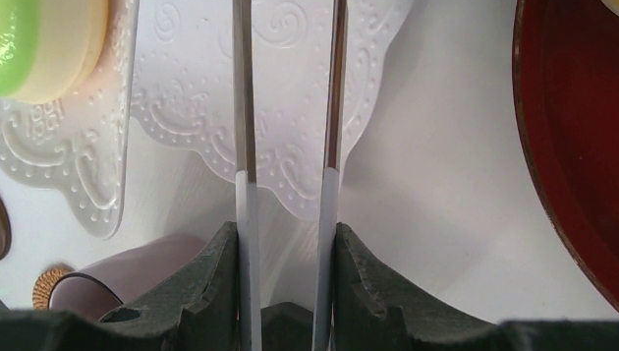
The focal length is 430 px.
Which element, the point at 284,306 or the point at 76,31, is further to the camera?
the point at 284,306

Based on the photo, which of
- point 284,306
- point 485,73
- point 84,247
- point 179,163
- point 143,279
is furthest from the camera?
point 84,247

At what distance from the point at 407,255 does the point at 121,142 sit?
0.166m

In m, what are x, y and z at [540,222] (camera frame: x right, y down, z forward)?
(0.108, 0.022, 0.202)

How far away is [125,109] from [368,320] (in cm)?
8.5

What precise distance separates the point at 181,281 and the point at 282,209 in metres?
0.173

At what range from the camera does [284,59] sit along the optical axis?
23.9 cm

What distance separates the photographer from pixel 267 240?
272 millimetres

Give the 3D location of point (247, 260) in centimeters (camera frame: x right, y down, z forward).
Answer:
(-1.9, 2.5, 12.5)

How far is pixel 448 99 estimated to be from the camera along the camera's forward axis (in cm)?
20.9

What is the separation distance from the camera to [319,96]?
234mm

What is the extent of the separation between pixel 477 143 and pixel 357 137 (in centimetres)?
5.7

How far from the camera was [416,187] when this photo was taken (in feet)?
0.735

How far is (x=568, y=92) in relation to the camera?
18.3 centimetres

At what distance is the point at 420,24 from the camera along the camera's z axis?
207 mm

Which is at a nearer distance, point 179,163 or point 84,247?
point 179,163

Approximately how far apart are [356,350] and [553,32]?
6.30 inches

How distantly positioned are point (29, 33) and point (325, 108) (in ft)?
0.499

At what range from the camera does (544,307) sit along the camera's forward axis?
0.208 meters

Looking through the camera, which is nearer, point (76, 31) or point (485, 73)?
point (76, 31)

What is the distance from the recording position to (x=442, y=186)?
0.716ft

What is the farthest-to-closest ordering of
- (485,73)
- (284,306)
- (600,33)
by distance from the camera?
(284,306)
(485,73)
(600,33)

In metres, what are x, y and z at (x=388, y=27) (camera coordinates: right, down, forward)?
(0.036, -0.068, 0.197)
